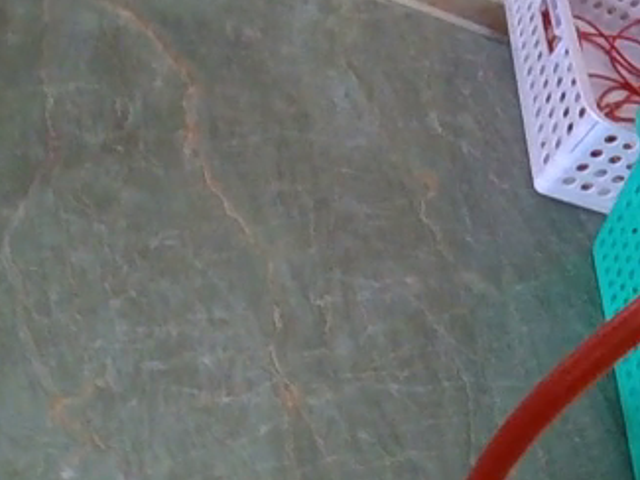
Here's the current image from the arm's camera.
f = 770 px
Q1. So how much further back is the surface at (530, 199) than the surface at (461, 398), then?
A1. 10.9 cm

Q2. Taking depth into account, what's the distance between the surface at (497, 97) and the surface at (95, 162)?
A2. 29.8 cm

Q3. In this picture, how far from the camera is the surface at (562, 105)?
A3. 49.9 cm

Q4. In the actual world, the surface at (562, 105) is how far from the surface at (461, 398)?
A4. 21.7 cm

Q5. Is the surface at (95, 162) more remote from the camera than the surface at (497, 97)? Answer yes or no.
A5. no

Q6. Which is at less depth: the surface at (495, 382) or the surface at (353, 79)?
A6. the surface at (495, 382)

